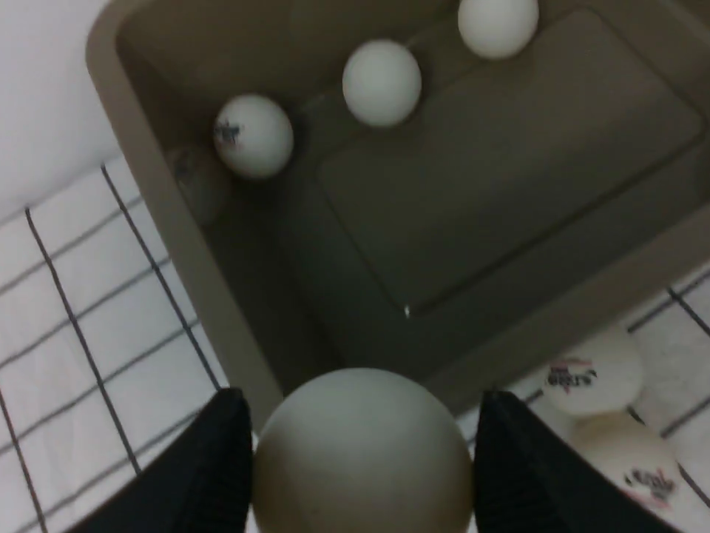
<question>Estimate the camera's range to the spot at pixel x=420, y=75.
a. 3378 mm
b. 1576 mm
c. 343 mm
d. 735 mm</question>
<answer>c</answer>
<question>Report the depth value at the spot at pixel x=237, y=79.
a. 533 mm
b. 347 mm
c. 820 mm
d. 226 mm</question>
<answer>b</answer>
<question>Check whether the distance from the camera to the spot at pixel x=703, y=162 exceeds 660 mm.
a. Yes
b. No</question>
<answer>b</answer>
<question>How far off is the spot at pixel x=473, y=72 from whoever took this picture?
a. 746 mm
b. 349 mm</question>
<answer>b</answer>
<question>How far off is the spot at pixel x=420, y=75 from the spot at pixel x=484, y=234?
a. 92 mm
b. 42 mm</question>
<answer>a</answer>
